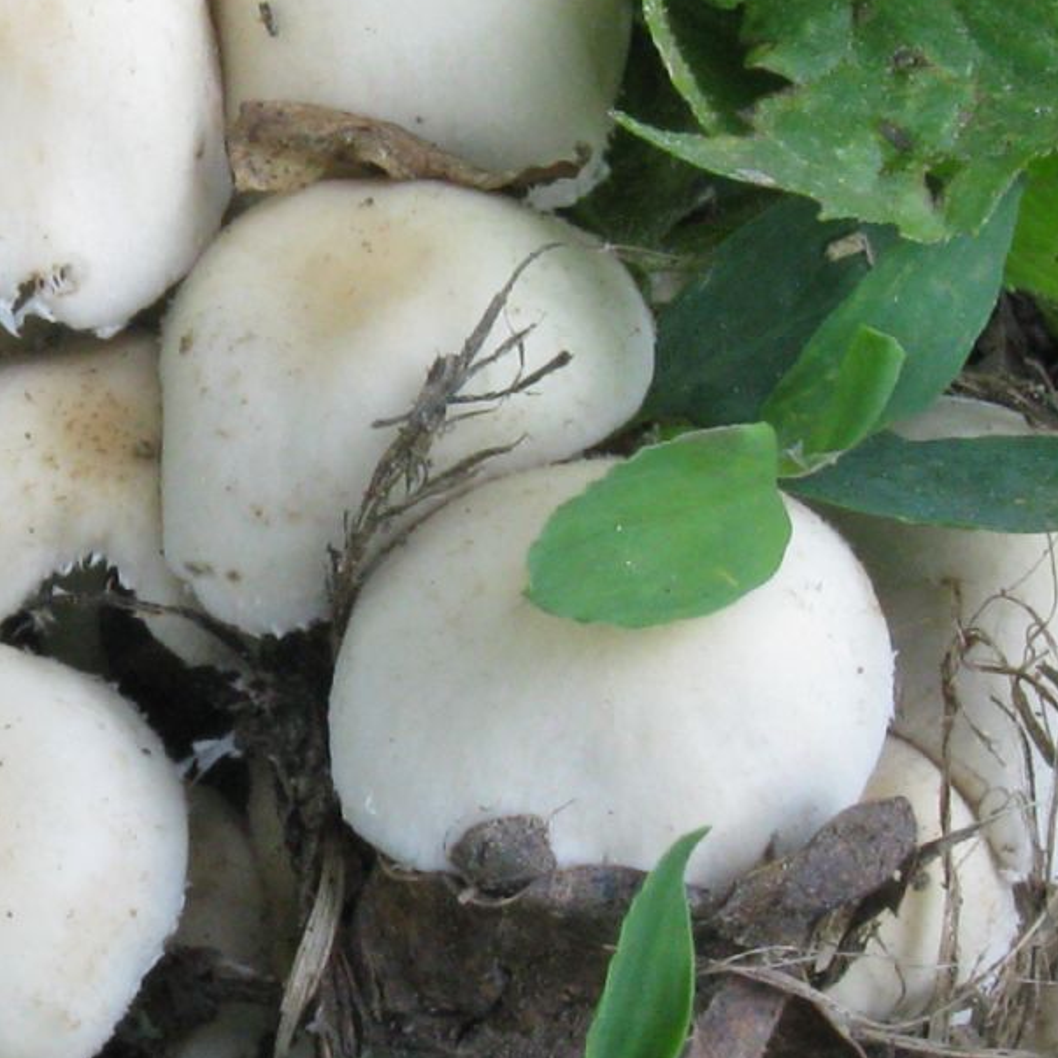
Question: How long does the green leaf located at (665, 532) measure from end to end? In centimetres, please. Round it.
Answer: 2 cm

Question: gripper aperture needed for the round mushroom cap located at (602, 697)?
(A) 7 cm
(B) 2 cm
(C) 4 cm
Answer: C

